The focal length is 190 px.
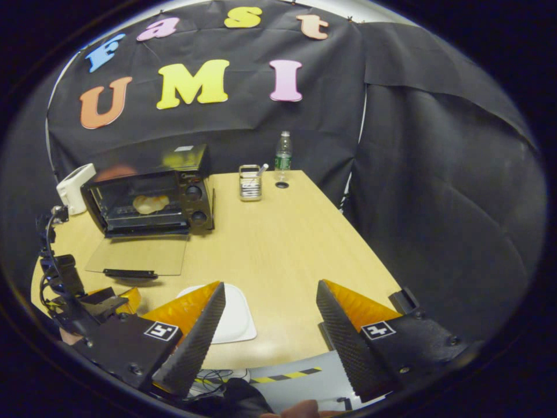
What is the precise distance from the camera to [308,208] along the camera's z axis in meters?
0.60

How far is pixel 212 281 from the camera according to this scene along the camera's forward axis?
0.34 meters

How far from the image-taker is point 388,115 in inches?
28.63

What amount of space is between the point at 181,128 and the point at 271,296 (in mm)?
906

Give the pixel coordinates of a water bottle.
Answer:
[282, 157]

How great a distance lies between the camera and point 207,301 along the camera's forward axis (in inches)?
4.15

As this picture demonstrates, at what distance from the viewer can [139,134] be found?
668mm

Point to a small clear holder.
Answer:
(249, 183)

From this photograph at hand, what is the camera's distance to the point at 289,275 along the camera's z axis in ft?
1.21

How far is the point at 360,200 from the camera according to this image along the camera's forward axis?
3.554 ft

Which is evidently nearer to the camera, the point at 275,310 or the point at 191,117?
the point at 275,310

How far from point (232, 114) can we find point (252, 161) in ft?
0.99

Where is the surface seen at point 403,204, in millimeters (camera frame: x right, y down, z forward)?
(612, -27, 760)

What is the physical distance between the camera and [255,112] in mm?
816

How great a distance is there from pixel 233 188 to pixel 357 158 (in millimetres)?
808

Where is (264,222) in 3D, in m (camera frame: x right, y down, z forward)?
(-0.038, 0.044, 0.524)

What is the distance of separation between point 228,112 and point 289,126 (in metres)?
0.33

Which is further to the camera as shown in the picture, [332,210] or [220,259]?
[332,210]

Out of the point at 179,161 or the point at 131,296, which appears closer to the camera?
the point at 131,296
